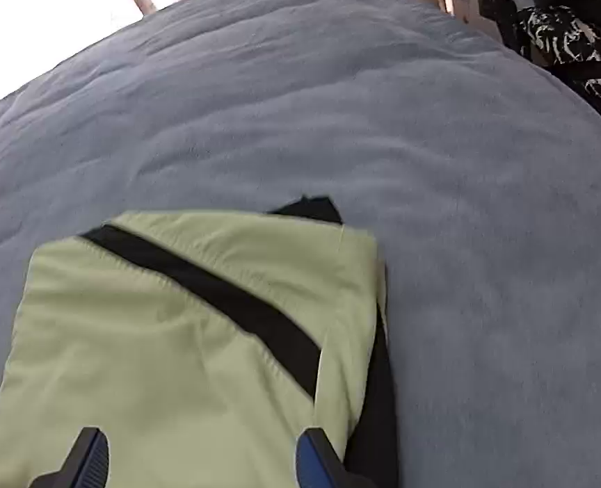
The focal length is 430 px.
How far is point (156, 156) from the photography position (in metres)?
0.475

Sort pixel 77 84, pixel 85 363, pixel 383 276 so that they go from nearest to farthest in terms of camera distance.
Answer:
pixel 85 363 < pixel 383 276 < pixel 77 84

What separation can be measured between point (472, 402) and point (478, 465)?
36 mm

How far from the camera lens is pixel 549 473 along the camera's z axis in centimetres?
17.2

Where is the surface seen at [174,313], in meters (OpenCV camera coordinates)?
(-0.083, 0.046, 0.270)

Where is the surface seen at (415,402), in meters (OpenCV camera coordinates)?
(0.067, 0.084, 0.220)

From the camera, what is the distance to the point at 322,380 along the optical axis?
0.225 meters

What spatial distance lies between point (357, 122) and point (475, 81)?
0.155m

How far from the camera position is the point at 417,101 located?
423mm

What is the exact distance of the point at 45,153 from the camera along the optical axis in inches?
23.06

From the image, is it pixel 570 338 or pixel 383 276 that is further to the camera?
pixel 383 276

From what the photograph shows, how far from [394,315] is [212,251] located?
0.131 metres

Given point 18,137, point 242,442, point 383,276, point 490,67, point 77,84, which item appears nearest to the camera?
point 242,442

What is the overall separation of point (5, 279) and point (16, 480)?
30.0 cm

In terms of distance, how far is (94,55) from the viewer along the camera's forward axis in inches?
35.32

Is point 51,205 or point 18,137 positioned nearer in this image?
point 51,205

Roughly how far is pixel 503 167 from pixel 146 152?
1.275 feet

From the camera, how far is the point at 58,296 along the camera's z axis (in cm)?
28.5

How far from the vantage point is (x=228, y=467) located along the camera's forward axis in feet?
0.656

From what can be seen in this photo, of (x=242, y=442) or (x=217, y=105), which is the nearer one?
(x=242, y=442)

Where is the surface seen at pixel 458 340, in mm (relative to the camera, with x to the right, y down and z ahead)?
(97, 53, 242)

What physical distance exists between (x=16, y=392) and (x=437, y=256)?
30.8 centimetres

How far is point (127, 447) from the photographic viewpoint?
0.205m
